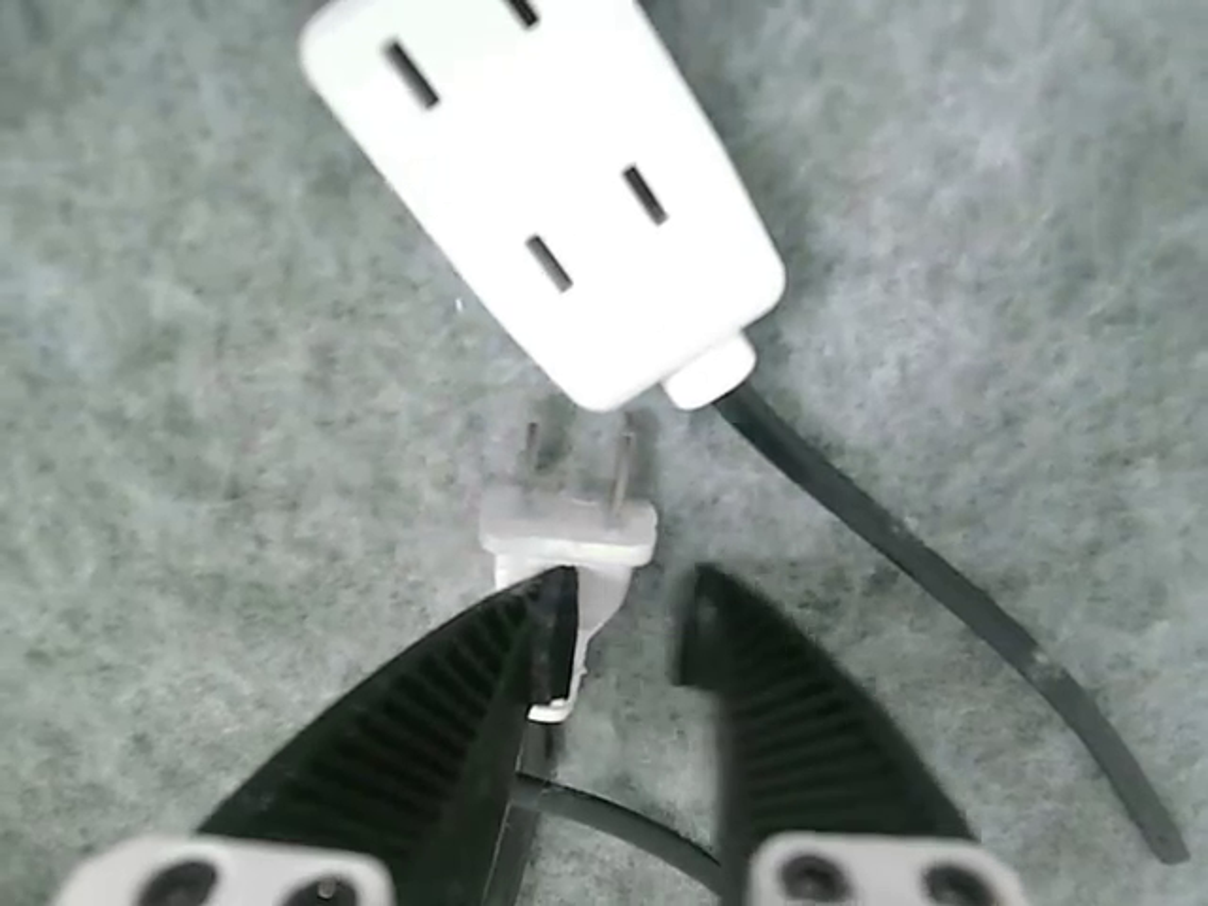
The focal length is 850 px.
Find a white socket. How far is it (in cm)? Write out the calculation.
Position in the image: (550, 189)
Endpoints: (449, 260), (682, 79)
Apparent span = sqrt((682 - 449)**2 + (260 - 79)**2) = 295 px
Real span ~ 2.8 cm
Depth = focal length * real span / apparent span = 850 * 2.8 / 295 = 8.1 cm
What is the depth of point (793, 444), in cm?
11.2
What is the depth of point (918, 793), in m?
0.085
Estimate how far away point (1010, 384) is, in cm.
10.9
